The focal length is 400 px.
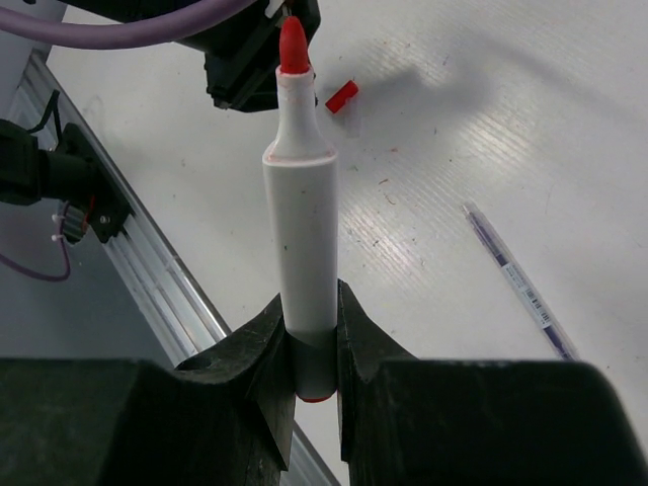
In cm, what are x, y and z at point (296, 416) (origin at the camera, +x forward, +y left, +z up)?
(37.8, 3.4, -16.7)

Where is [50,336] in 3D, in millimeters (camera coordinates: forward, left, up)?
(615, 441, -150)

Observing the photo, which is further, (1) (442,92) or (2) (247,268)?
(2) (247,268)

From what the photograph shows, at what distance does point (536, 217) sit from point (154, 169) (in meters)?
0.430

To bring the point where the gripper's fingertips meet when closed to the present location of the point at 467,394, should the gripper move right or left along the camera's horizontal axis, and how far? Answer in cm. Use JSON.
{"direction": "right", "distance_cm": 1.6}

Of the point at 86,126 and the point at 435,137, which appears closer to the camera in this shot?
the point at 435,137

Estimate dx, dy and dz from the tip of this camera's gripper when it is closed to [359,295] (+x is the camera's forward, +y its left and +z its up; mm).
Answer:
(195, -30, -28)

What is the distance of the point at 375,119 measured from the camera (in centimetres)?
33.9

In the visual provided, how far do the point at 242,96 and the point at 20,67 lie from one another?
2.068 ft

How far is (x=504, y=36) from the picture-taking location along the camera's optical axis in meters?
0.288

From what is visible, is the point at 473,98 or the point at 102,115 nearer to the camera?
the point at 473,98

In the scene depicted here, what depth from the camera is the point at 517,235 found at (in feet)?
0.921

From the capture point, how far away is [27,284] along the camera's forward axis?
657 millimetres

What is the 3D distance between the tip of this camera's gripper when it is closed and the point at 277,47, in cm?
17.7

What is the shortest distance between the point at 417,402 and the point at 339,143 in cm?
34.0

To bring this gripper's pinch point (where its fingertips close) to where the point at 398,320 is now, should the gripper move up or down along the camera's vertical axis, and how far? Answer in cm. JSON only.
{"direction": "down", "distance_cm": 4.7}

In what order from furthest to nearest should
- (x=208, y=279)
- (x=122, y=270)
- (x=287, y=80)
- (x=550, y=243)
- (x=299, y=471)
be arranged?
1. (x=122, y=270)
2. (x=208, y=279)
3. (x=299, y=471)
4. (x=550, y=243)
5. (x=287, y=80)

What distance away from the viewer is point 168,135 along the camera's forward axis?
0.480 metres

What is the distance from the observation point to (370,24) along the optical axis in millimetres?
343

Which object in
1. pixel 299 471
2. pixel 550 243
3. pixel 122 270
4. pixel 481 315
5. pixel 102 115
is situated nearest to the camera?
pixel 550 243

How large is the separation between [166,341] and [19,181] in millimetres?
246

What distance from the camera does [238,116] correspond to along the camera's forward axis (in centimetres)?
42.2

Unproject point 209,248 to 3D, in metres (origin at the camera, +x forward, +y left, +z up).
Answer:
(0.441, 0.136, -0.008)

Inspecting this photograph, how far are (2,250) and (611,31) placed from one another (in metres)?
0.912

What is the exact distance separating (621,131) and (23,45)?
83.6cm

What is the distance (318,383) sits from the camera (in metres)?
0.112

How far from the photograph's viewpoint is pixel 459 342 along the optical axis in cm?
30.0
